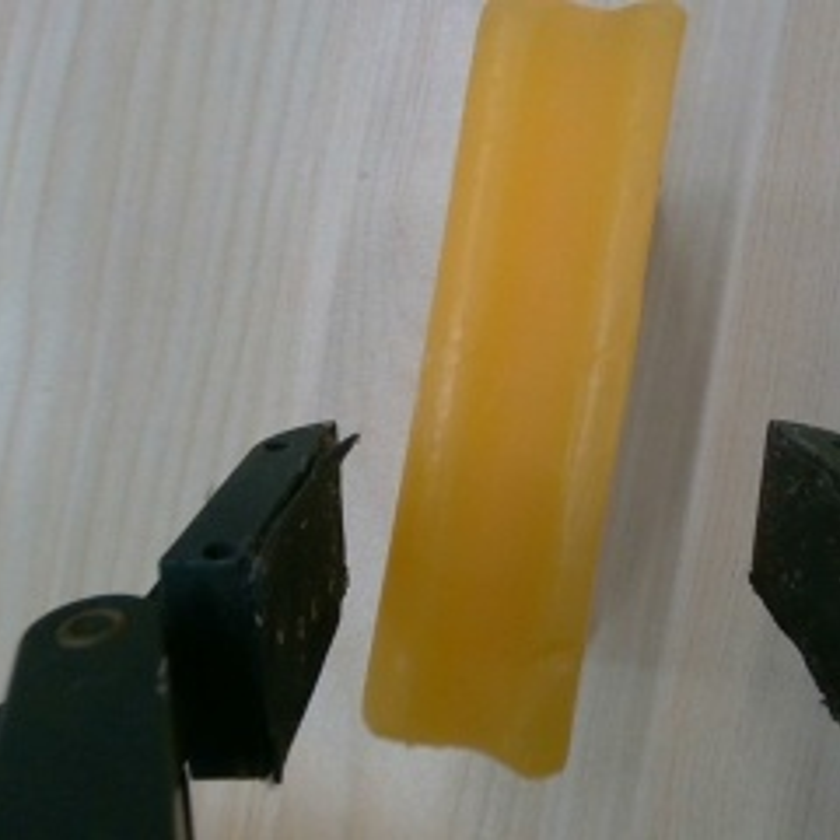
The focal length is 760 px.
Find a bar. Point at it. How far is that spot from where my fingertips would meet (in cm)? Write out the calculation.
Where the fingertips would meet: at (555, 470), depth: about 11.4 cm
Bar: at (519, 351), depth: about 10.4 cm
Ahead = object depth - fingertip depth = 10.4 - 11.4 = -1.0 cm
Right of the fingertips: about -0.6 cm
Down from the fingertips: about -1.7 cm
Distance = sqrt(ahead^2 + right^2 + down^2) = sqrt((-1.0)^2 + (-0.6)^2 + (-1.7)^2) = 2.1 cm
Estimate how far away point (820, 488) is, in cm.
8.7
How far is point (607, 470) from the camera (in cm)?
10.5
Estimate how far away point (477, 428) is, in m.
0.105
